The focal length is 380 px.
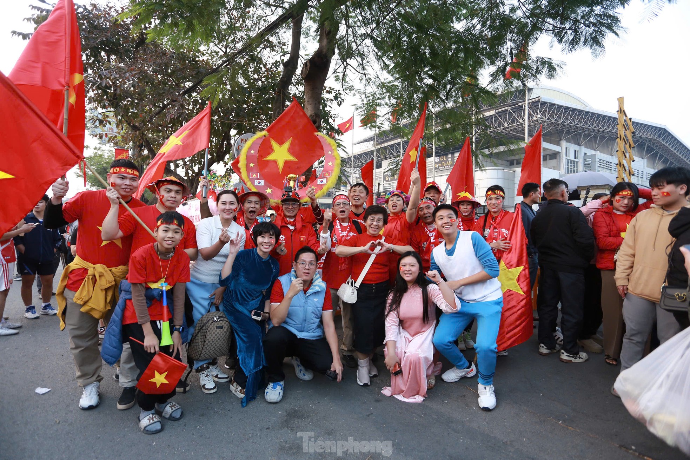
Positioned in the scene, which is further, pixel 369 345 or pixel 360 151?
pixel 360 151

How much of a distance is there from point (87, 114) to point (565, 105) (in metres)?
34.6

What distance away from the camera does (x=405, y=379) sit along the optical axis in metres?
3.26

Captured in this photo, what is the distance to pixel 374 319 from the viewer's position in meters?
3.71

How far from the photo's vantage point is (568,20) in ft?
14.4

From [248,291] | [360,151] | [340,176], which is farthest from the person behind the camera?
[360,151]

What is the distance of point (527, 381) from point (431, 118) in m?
3.97

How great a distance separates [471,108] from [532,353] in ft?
11.7

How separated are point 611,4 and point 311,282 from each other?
4337 millimetres

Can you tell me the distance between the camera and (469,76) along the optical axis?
5.21 m

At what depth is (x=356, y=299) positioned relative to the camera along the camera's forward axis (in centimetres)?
372

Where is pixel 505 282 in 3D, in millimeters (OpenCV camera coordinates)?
(1675, 549, 4008)

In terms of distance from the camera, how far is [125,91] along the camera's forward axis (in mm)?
7242

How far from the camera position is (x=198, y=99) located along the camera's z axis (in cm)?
855

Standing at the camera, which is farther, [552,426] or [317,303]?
[317,303]

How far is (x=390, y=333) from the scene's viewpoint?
11.1ft

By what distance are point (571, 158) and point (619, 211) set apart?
35412 millimetres

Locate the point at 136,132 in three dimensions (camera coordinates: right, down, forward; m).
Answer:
(-4.78, -2.23, 8.80)

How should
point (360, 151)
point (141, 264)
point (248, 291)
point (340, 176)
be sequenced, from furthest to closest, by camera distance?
point (360, 151) > point (340, 176) > point (248, 291) > point (141, 264)

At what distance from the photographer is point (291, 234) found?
4.01 m

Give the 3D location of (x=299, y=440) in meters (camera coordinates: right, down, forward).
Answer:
(-0.31, 1.46, 2.67)

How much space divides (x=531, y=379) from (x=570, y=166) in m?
36.2

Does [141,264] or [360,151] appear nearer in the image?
[141,264]
